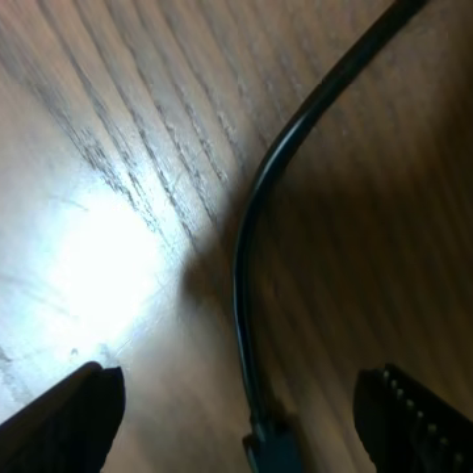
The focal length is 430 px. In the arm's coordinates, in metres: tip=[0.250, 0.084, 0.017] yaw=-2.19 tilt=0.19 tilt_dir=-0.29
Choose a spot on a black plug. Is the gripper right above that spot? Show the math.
Black plug: pixel (271, 447)
Where the gripper would land: (243, 333)
Error right in the picture ≈ 0.009 m
Error up in the picture ≈ -0.037 m
Picture right, in the arm's axes = (cos(yaw), sin(yaw)) = (cos(-2.19), sin(-2.19)) = (-0.580, -0.814)
Picture up, in the arm's axes = (-sin(yaw), cos(yaw)) = (0.814, -0.580)
Move = error right × picture right + error up × picture up = 0.009 × (-0.580, -0.814) + (-0.037) × (0.814, -0.580) = (-0.035, 0.014) m
Goal = tip + move = (0.250, 0.084) + (-0.035, 0.014) = (0.215, 0.098) m
Distance to move = √((-0.035)² + 0.014²) = 0.038 m
Lined up (within 0.02 m)? 0.038 ≥ 0.02, so no
